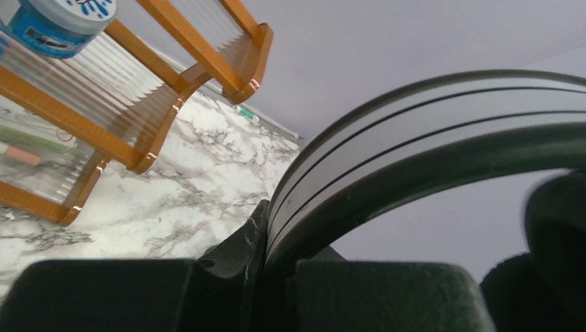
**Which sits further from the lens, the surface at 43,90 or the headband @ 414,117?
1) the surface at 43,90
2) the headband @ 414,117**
1

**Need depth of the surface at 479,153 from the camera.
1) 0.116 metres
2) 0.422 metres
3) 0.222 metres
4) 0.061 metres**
4

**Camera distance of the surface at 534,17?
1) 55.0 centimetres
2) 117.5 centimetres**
1

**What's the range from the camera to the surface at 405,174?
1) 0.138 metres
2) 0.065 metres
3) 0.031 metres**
2

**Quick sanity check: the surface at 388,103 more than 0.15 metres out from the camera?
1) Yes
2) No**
2

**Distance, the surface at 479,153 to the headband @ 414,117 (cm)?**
1.9 centimetres

